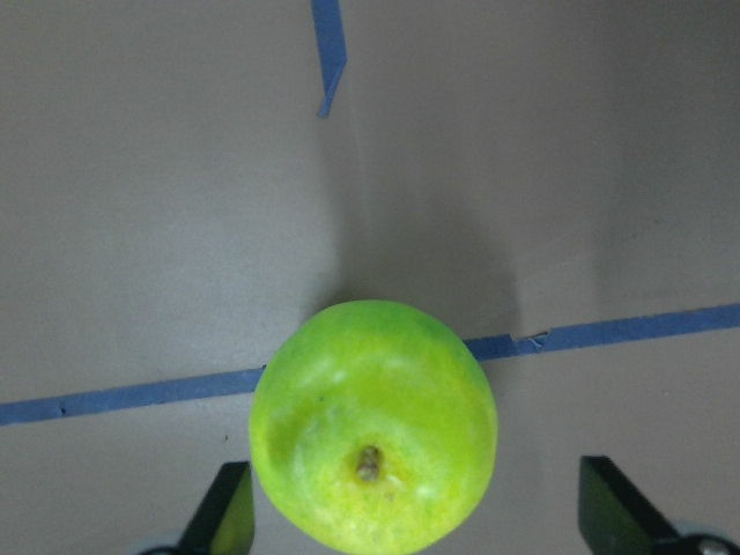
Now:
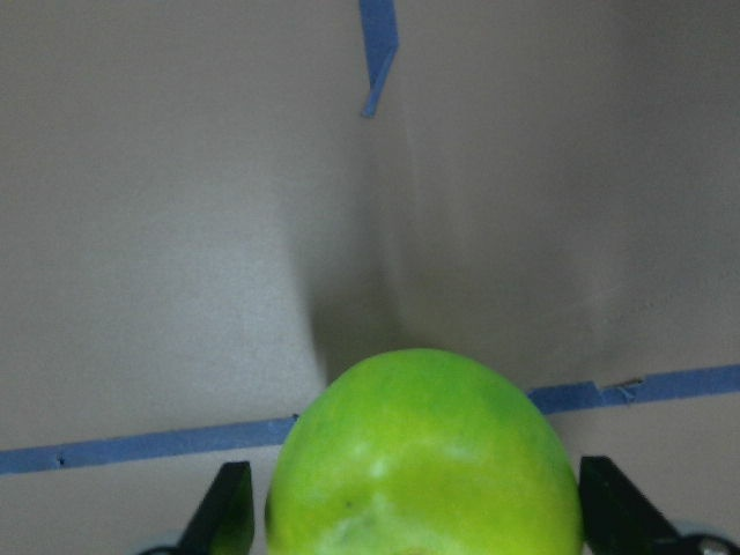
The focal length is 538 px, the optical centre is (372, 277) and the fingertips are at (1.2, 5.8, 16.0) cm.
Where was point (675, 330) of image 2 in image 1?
[573, 290]
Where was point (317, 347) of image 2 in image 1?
[283, 307]
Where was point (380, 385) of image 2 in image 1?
[342, 318]
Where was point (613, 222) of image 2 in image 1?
[520, 203]
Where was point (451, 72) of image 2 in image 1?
[389, 82]
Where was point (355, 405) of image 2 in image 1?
[323, 331]
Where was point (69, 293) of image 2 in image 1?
[73, 263]
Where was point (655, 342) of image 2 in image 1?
[557, 301]
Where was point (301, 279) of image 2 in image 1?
[269, 249]
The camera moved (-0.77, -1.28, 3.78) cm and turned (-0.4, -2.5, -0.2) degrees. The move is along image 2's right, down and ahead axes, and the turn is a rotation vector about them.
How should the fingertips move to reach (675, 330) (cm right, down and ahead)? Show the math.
Match in image 1: (573, 290)
Lens distortion: small
With the camera's turn undone = (573, 290) rotated by (0.4, 2.5, 0.2) degrees = (600, 287)
Shift in x = 600 - 675 = -75 px
Pixels from centre = 600 - 372 = 228 px
Depth = (focal length * move right - pixels from centre * move ahead) / shift = (538 * (-0.77) - 228 * 3.78) / (-75) = (-414.26 - 861.84) / (-75) = -1276.1 / (-75) = 17.0 cm
Right of the camera = (x - centre x) * depth / focal length = (675 - 372) * 17.0 / 538 = 9.6 cm
Down from the camera = (y - centre y) * depth / focal length = (330 - 277) * 17.0 / 538 = 1.7 cm
From the fingertips = (right, down, depth) - fingertips = (9.6, 1.7, 17.0) - (1.2, 5.8, 16.0) = (8.4, -4.1, 1.0) cm
Between the fingers? no
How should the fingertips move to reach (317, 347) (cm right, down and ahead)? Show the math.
Match in image 1: (283, 307)
Lens distortion: small
With the camera's turn undone = (283, 307) rotated by (0.4, 2.5, 0.2) degrees = (307, 303)
Shift in y = 303 - 347 = -44 px
Pixels from centre = 303 - 277 = 26 px
Depth = (focal length * move down - pixels from centre * move ahead) / shift = (538 * (-1.28) - 26 * 3.78) / (-44) = (-688.64 - 98.28) / (-44) = -786.92 / (-44) = 17.9 cm
Right of the camera = (x - centre x) * depth / focal length = (317 - 372) * 17.9 / 538 = -1.8 cm
Down from the camera = (y - centre y) * depth / focal length = (347 - 277) * 17.9 / 538 = 2.3 cm
From the fingertips = (right, down, depth) - fingertips = (-1.8, 2.3, 17.9) - (1.2, 5.8, 16.0) = (-3.0, -3.5, 1.9) cm
Between the fingers? no
